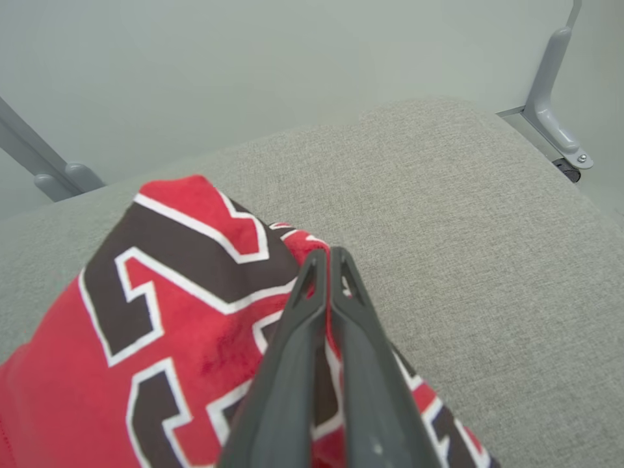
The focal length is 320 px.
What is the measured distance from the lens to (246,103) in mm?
568

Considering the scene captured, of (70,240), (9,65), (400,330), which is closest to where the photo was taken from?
(400,330)

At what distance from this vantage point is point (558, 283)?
19.8 centimetres

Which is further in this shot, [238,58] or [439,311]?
[238,58]

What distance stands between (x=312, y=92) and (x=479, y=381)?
0.537m

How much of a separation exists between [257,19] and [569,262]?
1.630ft

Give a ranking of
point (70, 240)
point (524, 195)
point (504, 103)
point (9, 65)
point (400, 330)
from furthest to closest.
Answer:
point (504, 103) > point (9, 65) > point (70, 240) > point (524, 195) > point (400, 330)

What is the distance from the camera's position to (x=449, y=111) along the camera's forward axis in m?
0.330

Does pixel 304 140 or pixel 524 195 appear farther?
pixel 304 140

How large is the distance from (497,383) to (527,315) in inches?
1.84

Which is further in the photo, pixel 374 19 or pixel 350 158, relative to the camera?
pixel 374 19

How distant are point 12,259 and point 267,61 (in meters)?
0.432

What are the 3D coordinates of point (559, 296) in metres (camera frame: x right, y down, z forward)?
(0.153, 0.039, 0.192)

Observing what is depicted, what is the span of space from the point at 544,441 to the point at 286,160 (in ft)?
0.884

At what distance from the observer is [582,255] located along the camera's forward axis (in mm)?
208

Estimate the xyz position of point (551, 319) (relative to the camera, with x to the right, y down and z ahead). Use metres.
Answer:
(0.142, 0.051, 0.185)

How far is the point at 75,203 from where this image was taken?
327 mm

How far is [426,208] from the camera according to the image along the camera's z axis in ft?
0.804

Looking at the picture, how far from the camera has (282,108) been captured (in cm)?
59.3

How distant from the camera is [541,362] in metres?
0.173

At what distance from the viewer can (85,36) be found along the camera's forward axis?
0.441 meters

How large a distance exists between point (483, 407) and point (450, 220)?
0.407 ft

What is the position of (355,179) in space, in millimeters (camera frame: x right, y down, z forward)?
(37, -46, 275)
